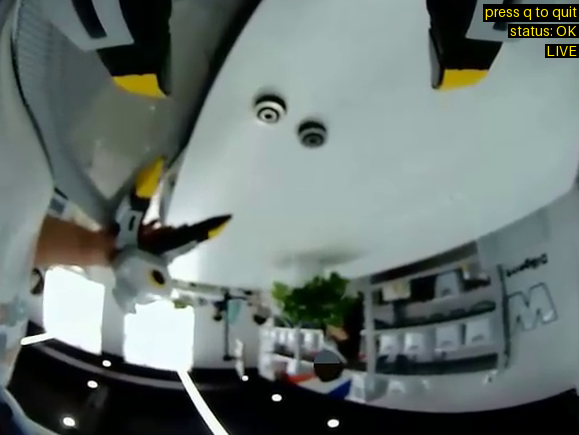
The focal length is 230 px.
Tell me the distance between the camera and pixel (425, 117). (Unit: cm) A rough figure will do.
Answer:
As far as I can tell, pixel (425, 117) is 29 centimetres from the camera.
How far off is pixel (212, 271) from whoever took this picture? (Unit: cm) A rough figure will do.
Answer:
In camera coordinates, pixel (212, 271) has a depth of 132 centimetres.
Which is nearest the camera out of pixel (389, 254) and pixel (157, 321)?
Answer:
Measured from the camera, the closer of pixel (389, 254) and pixel (157, 321) is pixel (389, 254).
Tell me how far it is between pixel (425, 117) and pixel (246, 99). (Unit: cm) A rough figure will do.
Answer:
The straight-line distance between pixel (425, 117) and pixel (246, 99) is 27 centimetres.
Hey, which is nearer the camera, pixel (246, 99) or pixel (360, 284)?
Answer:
Comparing pixel (246, 99) and pixel (360, 284), the smaller distance from the camera belongs to pixel (246, 99).
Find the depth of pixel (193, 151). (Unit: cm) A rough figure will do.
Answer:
Pixel (193, 151) has a depth from the camera of 37 centimetres.
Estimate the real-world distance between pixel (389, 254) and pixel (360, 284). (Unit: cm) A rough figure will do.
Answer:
The distance separating pixel (389, 254) and pixel (360, 284) is roughly 154 centimetres.
